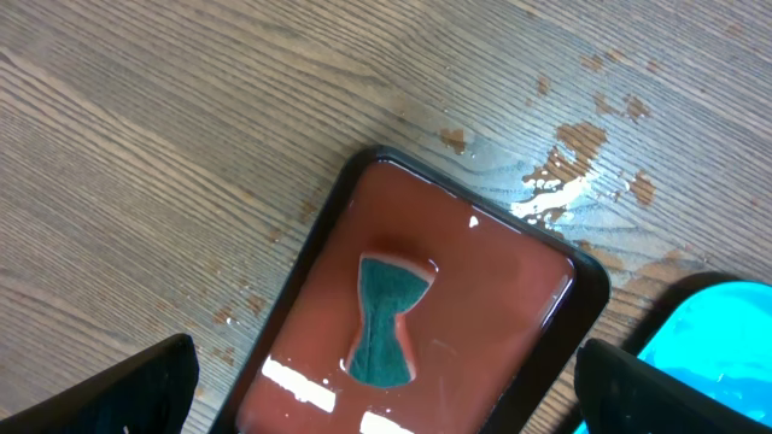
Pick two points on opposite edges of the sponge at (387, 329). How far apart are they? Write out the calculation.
Physical size ≈ 9.4 cm
Edge pixels: (377, 386), (400, 256)
Size in the image = √((400 − 377)² + (386 − 256)²) = 132 px
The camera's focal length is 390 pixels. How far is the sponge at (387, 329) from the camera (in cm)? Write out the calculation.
Distance from the camera = focal length × physical size ÷ size in the image = 390 × 9.4 ÷ 132 = 27.8 cm
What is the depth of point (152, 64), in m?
0.293
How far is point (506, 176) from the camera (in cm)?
28.0
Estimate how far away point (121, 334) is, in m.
0.321
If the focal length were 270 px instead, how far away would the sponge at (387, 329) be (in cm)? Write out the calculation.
Distance from the camera = focal length × physical size ÷ size in the image = 270 × 9.4 ÷ 132 = 19.2 cm
